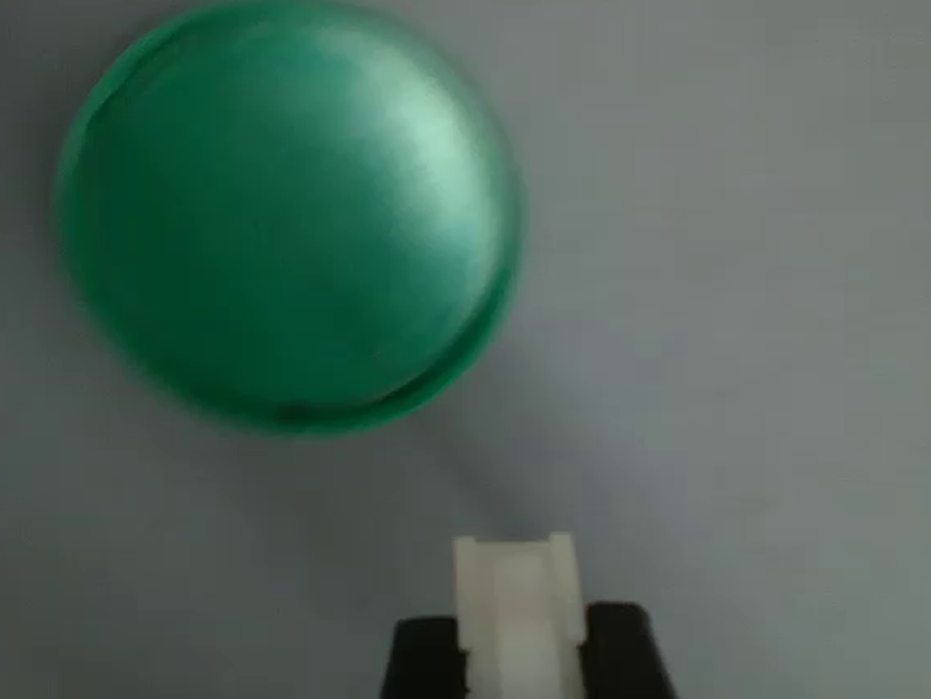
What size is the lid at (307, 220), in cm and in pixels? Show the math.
Actual size: about 8.8 cm
Edges: (100, 82), (484, 338)
Size in pixels = sqrt((484 - 100)^2 + (338 - 82)^2) = 462 px
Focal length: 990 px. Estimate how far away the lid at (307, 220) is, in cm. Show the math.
Depth = focal length * actual size / size in pixels = 990 * 8.8 / 462 = 18.9 cm
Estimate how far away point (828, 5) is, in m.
0.197
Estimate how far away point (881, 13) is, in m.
0.197
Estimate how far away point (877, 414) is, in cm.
21.9
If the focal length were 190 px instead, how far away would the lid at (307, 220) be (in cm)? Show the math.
Depth = focal length * actual size / size in pixels = 190 * 8.8 / 462 = 3.6 cm
